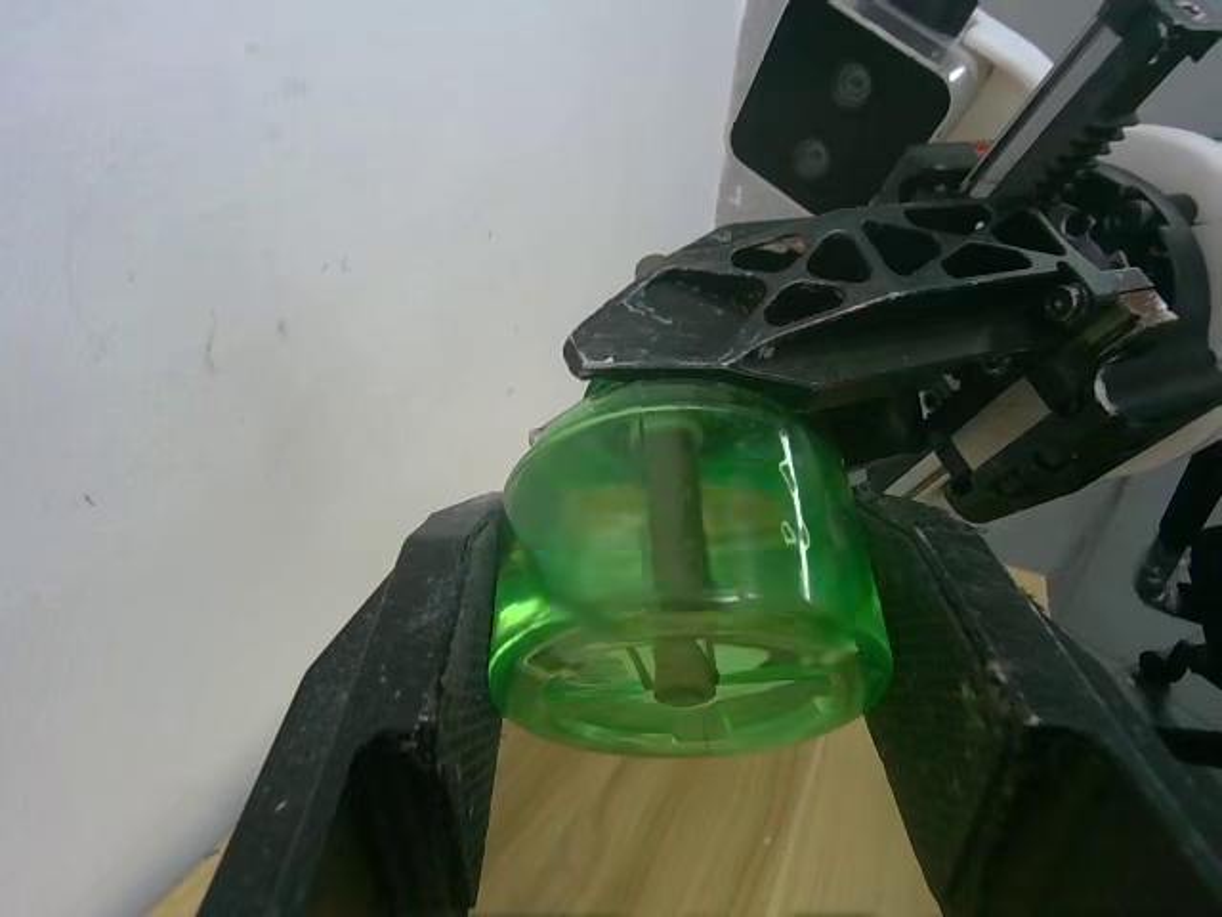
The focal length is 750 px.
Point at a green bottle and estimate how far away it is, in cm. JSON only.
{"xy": [690, 600], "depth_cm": 6.9}
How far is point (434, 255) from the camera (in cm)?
37.9
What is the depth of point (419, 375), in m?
0.39
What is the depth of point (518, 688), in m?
0.08
